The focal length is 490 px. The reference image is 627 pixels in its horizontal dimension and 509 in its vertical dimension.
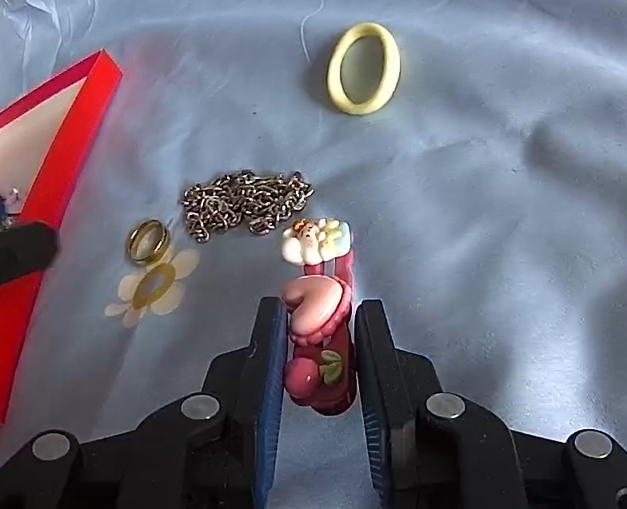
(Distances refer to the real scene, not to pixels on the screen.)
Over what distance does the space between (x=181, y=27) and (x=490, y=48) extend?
21.9cm

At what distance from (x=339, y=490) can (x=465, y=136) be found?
4.84 inches

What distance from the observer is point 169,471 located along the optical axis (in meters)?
0.065

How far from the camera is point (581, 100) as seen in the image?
14.4cm

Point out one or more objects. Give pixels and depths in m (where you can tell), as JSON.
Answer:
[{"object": "red box", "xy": [49, 133]}, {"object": "pale yellow ring", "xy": [364, 69]}, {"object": "pink hair clip", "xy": [318, 341], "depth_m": 0.116}, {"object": "heaped silver chain", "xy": [245, 203]}, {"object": "gold ring", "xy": [147, 240]}]

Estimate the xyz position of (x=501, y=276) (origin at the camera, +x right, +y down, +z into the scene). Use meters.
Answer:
(0.052, 0.007, 0.130)

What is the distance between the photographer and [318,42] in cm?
21.9

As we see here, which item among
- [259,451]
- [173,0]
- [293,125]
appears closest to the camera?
[259,451]

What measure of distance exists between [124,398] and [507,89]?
182 millimetres

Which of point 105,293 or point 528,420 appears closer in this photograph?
point 528,420

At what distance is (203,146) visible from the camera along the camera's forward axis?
242 millimetres

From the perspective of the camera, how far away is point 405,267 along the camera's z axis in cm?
14.8

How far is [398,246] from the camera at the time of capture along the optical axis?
0.154 metres

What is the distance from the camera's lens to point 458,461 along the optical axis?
67 millimetres

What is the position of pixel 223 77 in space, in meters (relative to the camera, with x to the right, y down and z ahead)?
(-0.051, -0.099, 0.262)

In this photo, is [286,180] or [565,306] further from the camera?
[286,180]

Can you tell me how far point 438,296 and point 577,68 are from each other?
0.317 ft

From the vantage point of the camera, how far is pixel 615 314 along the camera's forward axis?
0.107m
